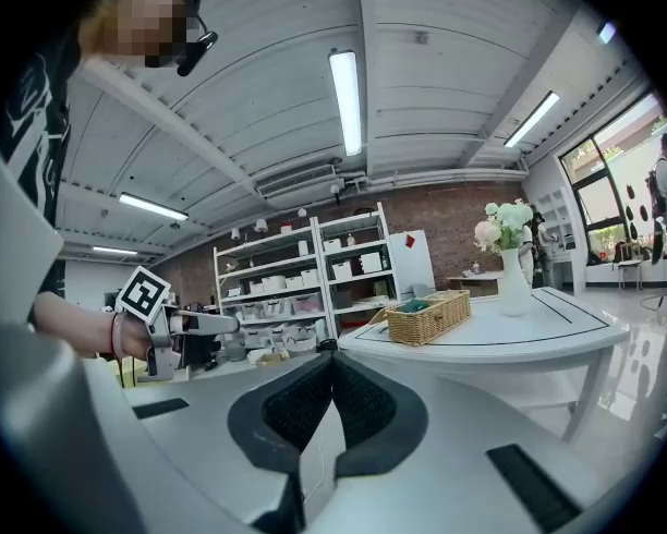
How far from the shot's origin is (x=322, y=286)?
231.2 cm

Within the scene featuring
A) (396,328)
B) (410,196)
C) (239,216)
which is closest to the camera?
(396,328)

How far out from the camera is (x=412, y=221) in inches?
109.69

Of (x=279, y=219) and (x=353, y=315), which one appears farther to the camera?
(x=279, y=219)

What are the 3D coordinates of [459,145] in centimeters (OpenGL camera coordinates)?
(219.2, 213.7, -207.4)

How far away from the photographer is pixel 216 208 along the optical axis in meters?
2.922

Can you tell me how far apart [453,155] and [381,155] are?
58.18 inches

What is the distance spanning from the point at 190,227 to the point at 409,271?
4765mm

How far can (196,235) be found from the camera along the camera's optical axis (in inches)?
143.35

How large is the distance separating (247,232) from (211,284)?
5.258ft

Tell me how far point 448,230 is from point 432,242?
422 millimetres

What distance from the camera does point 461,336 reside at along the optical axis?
36.6cm

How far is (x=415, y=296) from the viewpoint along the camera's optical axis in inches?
75.11

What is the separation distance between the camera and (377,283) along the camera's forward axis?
7.943 feet

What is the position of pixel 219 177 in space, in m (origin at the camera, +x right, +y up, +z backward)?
(-1.816, 1.452, -2.137)

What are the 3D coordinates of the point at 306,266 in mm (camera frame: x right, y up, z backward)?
(-484, 10, -2945)

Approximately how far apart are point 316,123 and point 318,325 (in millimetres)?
2635

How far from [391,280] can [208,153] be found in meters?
2.982

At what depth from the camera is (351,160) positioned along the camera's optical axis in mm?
2469

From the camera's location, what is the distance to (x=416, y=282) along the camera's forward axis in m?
2.123

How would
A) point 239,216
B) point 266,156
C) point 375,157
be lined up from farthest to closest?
point 239,216 → point 375,157 → point 266,156

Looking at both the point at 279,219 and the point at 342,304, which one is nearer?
the point at 342,304

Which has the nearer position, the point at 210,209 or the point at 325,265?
the point at 325,265
